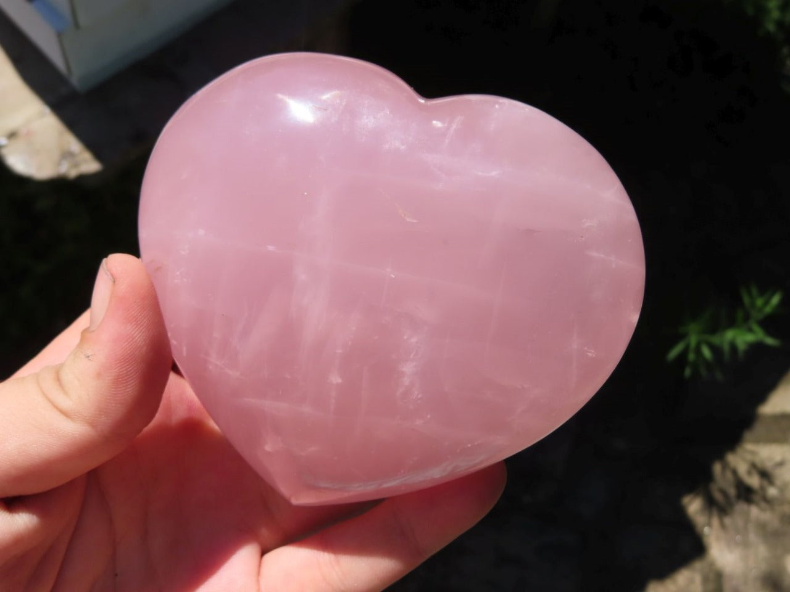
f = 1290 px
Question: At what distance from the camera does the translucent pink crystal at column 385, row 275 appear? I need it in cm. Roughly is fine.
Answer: About 28 cm.

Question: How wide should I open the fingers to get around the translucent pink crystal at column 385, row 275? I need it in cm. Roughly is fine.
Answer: About 11 cm.

